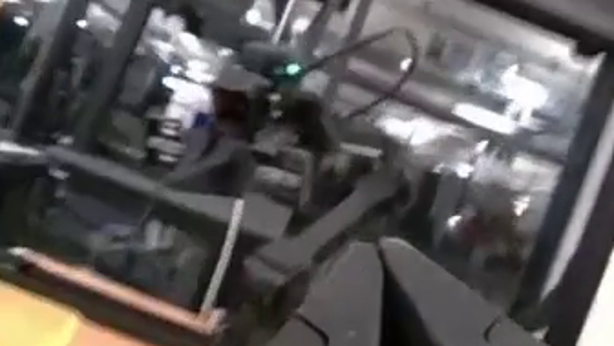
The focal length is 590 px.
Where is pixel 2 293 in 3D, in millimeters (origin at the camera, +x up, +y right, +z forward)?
(-121, -306, 596)

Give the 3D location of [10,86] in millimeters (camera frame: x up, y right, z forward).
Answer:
(462, -1595, 3150)

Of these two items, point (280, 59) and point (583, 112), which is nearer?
point (280, 59)

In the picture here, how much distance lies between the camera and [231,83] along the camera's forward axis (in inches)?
23.64

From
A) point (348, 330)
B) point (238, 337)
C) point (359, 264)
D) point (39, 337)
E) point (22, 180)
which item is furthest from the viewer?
point (22, 180)

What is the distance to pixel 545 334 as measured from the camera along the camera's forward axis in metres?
0.790

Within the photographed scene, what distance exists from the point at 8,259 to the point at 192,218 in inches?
14.04

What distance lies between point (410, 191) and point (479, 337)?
3.002 ft

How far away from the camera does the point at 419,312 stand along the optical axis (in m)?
0.076

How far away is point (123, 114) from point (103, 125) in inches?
3.40

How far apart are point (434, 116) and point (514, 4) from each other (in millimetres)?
681

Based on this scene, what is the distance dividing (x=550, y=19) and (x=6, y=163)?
99.73 inches

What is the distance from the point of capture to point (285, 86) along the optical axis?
647mm

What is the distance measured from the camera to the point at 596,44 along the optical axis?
9.650 ft

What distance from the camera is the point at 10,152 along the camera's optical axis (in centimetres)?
208.7

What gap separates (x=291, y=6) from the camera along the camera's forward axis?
9.432 feet

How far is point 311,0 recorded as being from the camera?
2.892 metres

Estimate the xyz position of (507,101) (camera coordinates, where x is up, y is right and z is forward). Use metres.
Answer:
(0.372, 1.039, 3.050)

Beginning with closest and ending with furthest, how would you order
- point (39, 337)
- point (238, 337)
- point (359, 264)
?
1. point (359, 264)
2. point (39, 337)
3. point (238, 337)

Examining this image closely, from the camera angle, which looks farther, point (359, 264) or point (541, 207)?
point (541, 207)

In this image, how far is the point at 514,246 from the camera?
121.00 inches

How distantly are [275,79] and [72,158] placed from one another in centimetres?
64.2

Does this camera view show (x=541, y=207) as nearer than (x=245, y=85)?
No
